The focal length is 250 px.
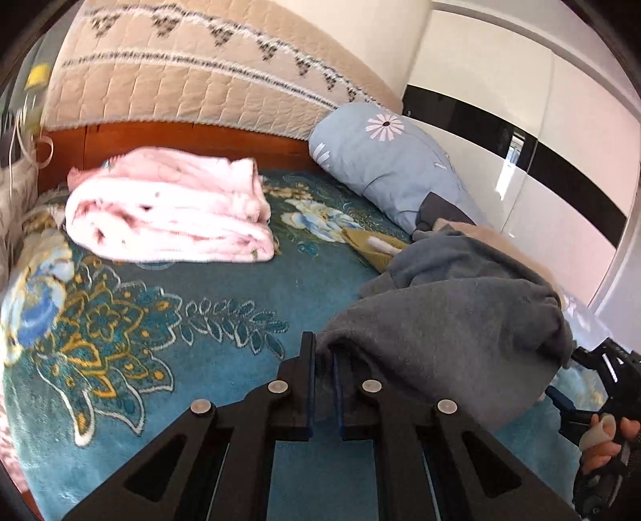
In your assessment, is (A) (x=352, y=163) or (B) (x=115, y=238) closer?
(B) (x=115, y=238)

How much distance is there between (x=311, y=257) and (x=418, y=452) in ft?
1.06

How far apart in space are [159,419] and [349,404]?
4.89 inches

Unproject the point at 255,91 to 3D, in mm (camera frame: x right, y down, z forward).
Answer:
(-178, -517, 534)

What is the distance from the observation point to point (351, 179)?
735 mm

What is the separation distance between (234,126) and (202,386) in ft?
2.19

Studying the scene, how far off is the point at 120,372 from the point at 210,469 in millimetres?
131

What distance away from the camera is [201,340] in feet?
0.58

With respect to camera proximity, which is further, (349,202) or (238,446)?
(349,202)

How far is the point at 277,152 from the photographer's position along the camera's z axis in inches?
29.14

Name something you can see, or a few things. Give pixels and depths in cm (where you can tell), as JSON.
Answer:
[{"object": "quilted beige headboard cover", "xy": [192, 76]}, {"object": "folded pink blanket", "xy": [172, 212], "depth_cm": 23.8}, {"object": "pale blue flowered pillow", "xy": [384, 168], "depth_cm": 66.6}]

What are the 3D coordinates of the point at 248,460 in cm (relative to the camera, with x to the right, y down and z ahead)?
(-1.7, 4.6, 4.7)

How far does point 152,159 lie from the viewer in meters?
0.28

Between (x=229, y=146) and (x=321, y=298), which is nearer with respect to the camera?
(x=321, y=298)

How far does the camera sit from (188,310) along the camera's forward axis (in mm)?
197

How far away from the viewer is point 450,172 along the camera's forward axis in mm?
694

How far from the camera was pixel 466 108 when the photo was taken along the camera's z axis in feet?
3.96

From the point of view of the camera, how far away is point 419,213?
58.9cm
